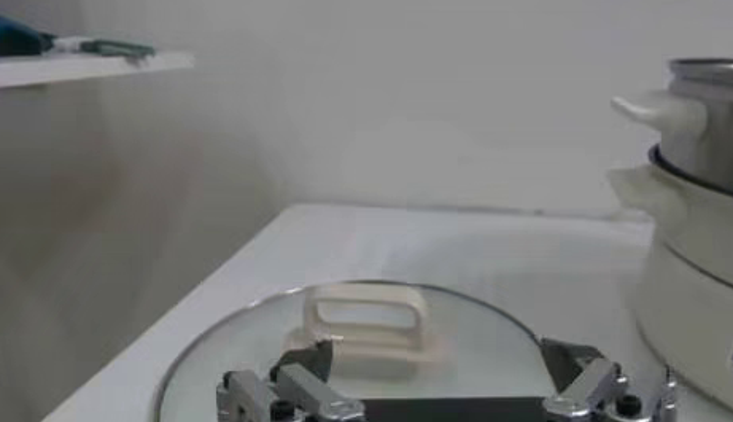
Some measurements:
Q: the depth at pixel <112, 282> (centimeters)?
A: around 95.7 cm
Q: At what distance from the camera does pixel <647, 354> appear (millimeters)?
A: around 402 mm
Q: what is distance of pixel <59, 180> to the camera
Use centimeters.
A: around 91.4 cm
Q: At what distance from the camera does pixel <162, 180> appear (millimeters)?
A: around 866 mm
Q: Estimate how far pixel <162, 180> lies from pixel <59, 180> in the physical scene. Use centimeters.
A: around 19.3 cm
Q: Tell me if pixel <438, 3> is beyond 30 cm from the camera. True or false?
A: true
